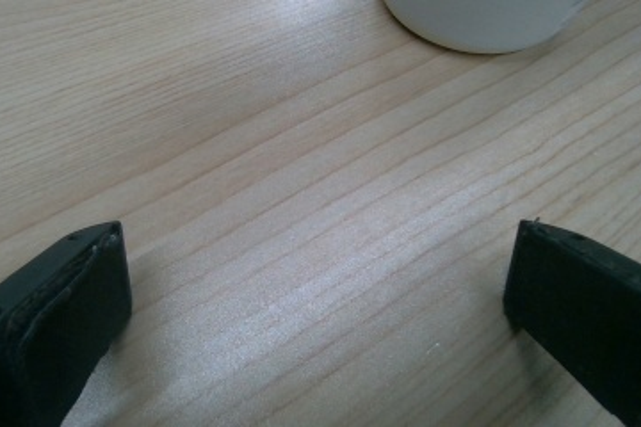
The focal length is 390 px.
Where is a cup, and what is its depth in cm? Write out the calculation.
Location: (470, 25)
Endpoints: (405, 26), (563, 26)
Apparent size = 563 − 405 = 158 px
Real size ≈ 5.7 cm
Depth = focal length × real size ÷ apparent size = 390 × 5.7 ÷ 158 = 14.1 cm
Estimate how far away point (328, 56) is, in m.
0.142
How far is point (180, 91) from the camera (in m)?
0.134
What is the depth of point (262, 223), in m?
0.114
